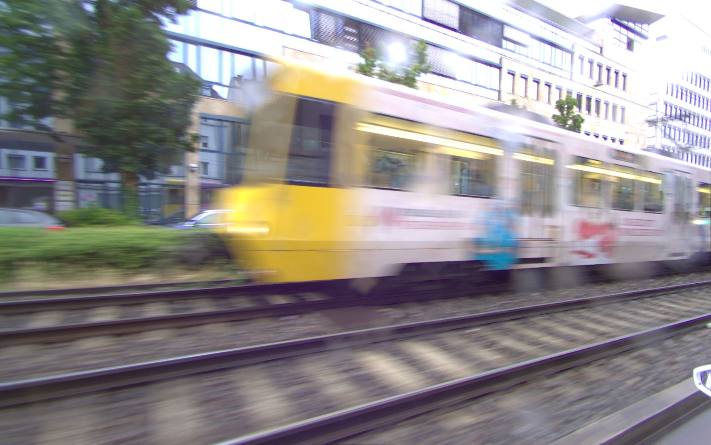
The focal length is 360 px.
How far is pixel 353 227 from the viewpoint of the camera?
5466mm

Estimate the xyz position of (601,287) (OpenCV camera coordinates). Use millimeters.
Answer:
(5741, 1411, 8601)

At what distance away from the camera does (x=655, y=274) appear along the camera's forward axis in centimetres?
1120

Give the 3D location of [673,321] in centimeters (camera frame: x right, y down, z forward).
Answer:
(477, 140, 551)

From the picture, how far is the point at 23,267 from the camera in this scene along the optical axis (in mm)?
6245

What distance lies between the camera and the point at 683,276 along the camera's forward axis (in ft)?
36.2

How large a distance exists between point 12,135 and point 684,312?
2155 centimetres

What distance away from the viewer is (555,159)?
26.2 feet

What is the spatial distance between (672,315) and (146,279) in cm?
934

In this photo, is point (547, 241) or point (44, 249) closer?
point (44, 249)

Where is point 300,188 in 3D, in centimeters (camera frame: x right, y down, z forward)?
(-83, -50, 520)

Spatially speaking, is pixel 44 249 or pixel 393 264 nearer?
pixel 393 264

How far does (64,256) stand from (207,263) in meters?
2.41

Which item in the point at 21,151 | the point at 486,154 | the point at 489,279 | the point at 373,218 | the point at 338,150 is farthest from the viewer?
the point at 21,151

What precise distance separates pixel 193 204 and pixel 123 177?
4.35m

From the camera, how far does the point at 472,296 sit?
284 inches

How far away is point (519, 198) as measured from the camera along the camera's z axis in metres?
7.37

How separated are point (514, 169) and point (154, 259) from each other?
7.48 m

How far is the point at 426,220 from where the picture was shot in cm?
615

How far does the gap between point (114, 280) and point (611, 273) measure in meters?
12.3

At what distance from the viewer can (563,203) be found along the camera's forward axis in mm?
8393

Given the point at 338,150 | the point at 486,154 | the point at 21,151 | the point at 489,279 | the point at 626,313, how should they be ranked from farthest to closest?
1. the point at 21,151
2. the point at 486,154
3. the point at 489,279
4. the point at 626,313
5. the point at 338,150

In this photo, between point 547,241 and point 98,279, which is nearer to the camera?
point 98,279
